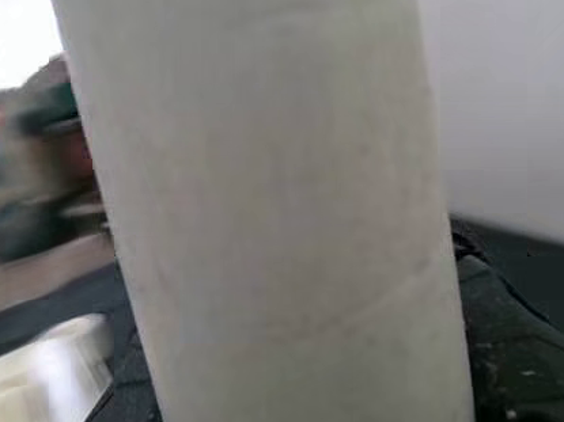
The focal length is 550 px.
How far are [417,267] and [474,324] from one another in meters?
0.017

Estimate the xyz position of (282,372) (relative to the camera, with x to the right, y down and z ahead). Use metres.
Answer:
(0.000, 0.016, 0.054)

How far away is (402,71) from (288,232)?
22mm

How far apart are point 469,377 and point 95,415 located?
4.5cm

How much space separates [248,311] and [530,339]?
1.37 inches

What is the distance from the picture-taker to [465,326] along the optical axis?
68 mm

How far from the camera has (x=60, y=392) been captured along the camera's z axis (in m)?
0.343

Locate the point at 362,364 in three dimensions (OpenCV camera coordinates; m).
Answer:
(0.008, 0.015, 0.054)

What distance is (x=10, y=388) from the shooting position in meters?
0.371

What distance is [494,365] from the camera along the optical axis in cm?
6.2

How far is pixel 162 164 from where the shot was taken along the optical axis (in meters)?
0.056

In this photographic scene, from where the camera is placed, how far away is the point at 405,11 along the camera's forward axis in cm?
6.1

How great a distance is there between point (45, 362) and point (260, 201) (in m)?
0.376

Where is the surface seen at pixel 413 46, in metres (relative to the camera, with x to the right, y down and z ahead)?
(0.014, -0.018, 0.061)

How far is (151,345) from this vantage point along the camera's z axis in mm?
60

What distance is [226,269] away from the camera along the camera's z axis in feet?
0.177

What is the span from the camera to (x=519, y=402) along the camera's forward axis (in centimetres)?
5.7

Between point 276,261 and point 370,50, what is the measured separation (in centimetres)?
2.4
